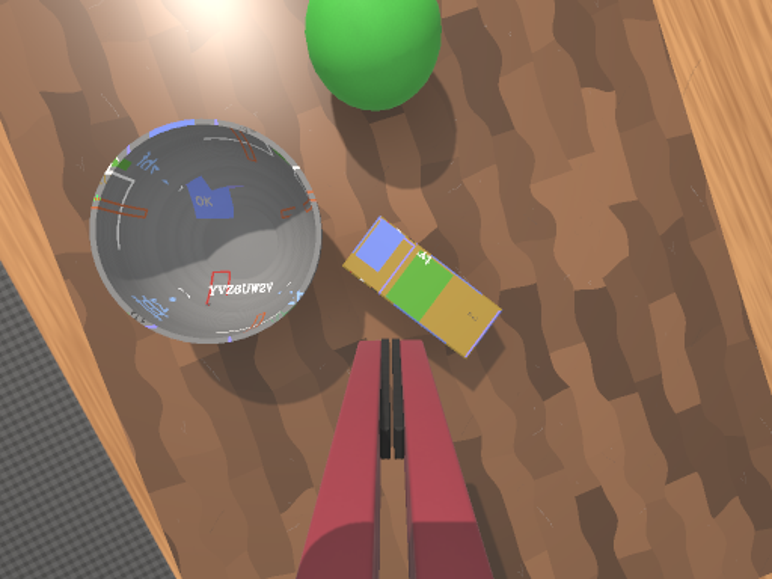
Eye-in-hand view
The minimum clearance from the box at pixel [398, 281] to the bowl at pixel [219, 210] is 1.2cm.
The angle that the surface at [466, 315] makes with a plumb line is 90 deg.
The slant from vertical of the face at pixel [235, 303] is 43 deg.
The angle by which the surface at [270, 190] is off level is 46 deg.
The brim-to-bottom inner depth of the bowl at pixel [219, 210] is 5.1cm.
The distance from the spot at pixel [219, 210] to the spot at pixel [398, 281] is 10.9cm.
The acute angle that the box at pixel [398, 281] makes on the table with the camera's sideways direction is 37 deg.
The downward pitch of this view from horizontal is 85 deg.
